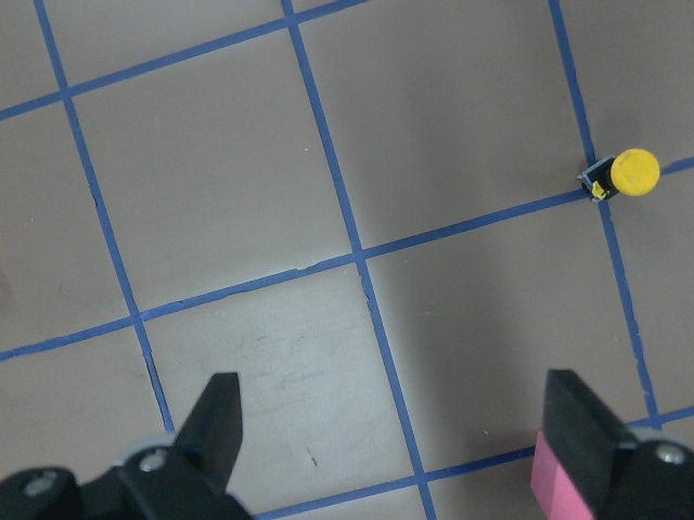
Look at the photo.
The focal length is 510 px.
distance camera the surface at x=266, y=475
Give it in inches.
20.6 inches
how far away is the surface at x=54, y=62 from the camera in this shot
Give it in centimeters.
49.6 centimeters
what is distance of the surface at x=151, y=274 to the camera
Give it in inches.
20.1 inches
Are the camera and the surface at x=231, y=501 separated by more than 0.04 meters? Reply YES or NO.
YES
